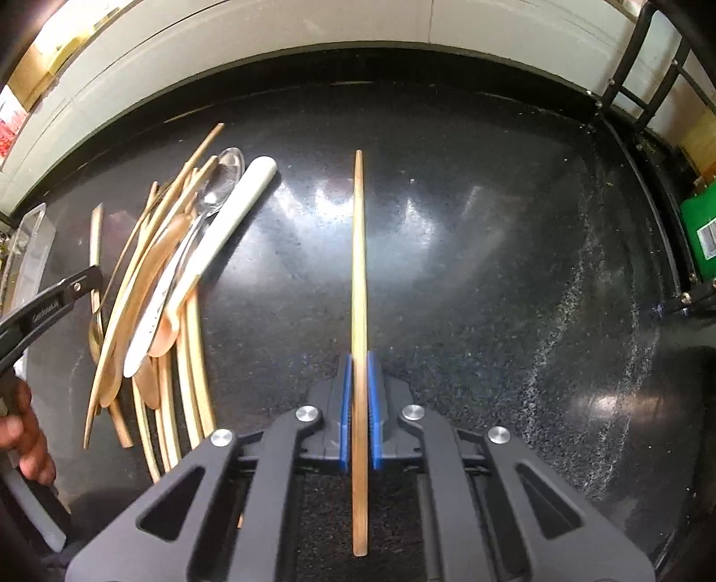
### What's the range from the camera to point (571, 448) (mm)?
Maybe 105 mm.

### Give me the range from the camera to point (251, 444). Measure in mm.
I'd say 70 mm.

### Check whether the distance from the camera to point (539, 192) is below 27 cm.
Yes

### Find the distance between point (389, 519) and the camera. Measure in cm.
Looks like 10.4 cm.

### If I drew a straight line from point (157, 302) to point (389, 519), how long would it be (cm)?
Straight line: 17.1 cm.

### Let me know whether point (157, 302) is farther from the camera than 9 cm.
Yes

